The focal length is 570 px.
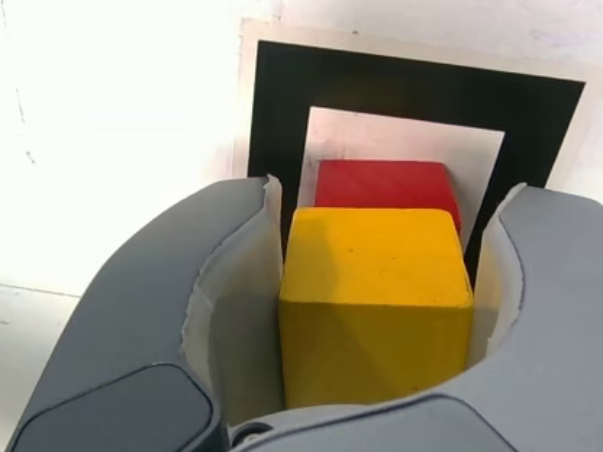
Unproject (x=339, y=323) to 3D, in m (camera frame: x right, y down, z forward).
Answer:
(0.008, 0.020, 0.117)

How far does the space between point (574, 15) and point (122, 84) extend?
0.14 meters

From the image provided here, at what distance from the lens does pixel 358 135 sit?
0.18 meters

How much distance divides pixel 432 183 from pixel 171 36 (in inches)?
3.58

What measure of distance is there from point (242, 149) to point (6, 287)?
12.0 cm

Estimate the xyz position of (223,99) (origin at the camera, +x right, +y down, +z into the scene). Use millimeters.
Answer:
(-25, -40, 179)

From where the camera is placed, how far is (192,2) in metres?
0.17

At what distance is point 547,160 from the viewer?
0.18m

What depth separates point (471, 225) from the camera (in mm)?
196

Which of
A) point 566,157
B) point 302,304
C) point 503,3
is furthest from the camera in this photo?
point 566,157

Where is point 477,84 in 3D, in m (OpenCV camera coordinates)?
(0.052, -0.042, 0.172)

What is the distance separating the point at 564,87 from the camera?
0.17 m

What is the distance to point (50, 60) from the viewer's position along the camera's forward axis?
6.94 inches

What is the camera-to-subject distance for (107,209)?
0.20m

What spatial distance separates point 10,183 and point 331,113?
118mm

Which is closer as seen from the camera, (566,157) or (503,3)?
(503,3)

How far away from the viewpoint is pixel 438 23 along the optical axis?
164 millimetres

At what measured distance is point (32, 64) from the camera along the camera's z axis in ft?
0.58

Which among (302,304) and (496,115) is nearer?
(302,304)

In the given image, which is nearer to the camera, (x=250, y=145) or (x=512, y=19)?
(x=512, y=19)

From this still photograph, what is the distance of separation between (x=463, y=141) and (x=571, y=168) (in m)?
0.04

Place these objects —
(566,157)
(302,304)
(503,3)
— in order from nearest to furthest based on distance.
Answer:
(302,304)
(503,3)
(566,157)
